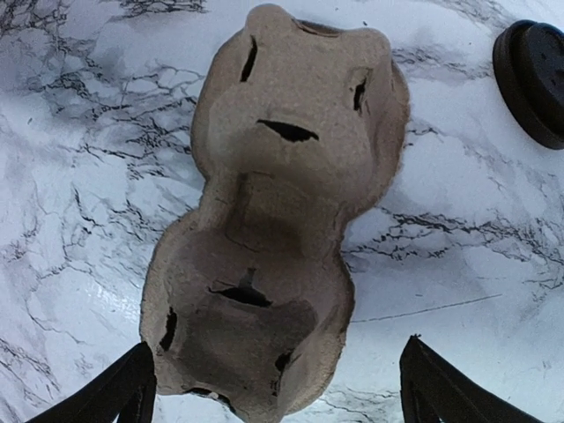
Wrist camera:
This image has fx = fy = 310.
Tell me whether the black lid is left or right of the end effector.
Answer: right
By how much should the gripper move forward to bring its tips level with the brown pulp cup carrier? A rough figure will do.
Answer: 2 inches
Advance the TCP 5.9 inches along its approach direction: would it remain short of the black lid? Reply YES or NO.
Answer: NO
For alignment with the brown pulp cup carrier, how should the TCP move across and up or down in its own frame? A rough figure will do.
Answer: 0 inches to the right, 3 inches up
